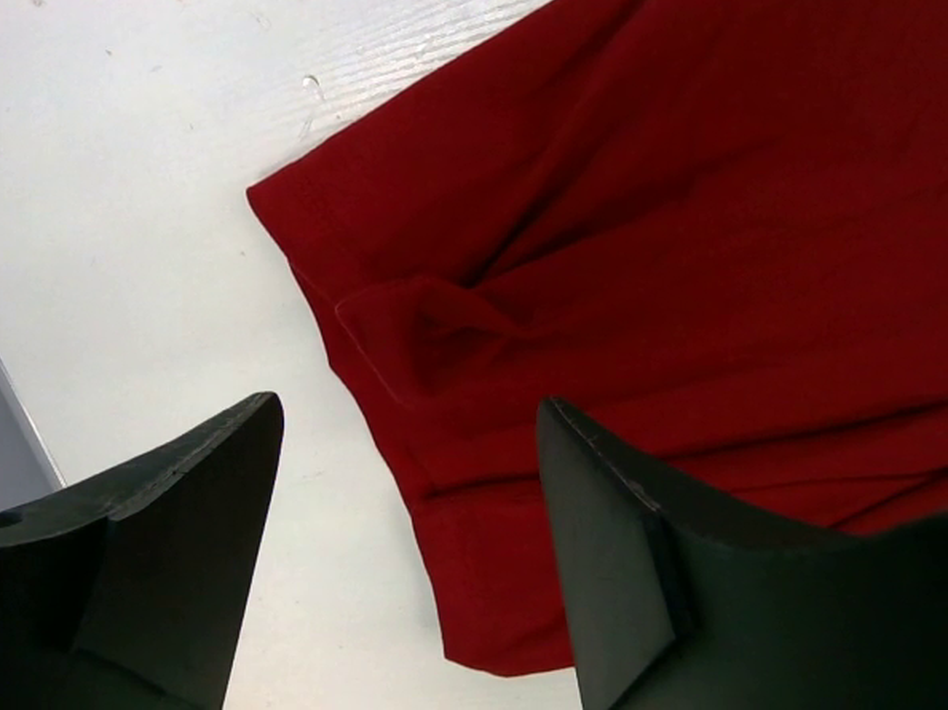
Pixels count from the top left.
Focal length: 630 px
approach-axis distance from fingertips to the red cloth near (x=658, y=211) (mm) = 83
the red cloth left/right of gripper = right
